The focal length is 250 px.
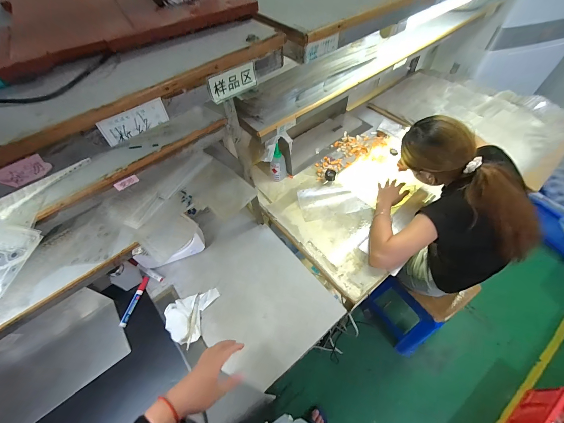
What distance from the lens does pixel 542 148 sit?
0.95 metres

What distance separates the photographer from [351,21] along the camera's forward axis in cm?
33.8

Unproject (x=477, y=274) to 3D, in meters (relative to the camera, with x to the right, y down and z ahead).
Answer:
(0.638, 0.204, 0.814)

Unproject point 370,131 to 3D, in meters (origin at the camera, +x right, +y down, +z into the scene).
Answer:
(0.397, -0.358, 1.120)

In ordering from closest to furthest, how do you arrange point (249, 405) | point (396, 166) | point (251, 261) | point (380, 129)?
point (249, 405) → point (251, 261) → point (396, 166) → point (380, 129)

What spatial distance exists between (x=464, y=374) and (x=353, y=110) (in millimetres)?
1433

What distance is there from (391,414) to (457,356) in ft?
1.59

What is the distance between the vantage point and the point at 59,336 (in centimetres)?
67.1

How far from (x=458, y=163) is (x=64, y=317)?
1136mm

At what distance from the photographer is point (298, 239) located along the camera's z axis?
0.81m

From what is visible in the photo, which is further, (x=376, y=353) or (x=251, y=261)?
(x=376, y=353)

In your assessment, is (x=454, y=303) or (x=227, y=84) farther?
(x=454, y=303)

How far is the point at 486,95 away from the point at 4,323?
1768 millimetres

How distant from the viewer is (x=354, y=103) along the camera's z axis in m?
1.23

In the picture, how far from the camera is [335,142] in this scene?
3.547 feet

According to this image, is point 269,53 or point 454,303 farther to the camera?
point 454,303

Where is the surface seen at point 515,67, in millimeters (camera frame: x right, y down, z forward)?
(1151, -710, 1233)

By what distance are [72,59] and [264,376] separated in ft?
2.20

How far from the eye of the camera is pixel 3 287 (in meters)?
0.33

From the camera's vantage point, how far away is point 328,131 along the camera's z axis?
44.49 inches

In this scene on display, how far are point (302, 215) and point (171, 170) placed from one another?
0.44m

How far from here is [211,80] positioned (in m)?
0.26

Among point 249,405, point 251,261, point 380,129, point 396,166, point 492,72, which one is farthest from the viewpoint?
point 492,72
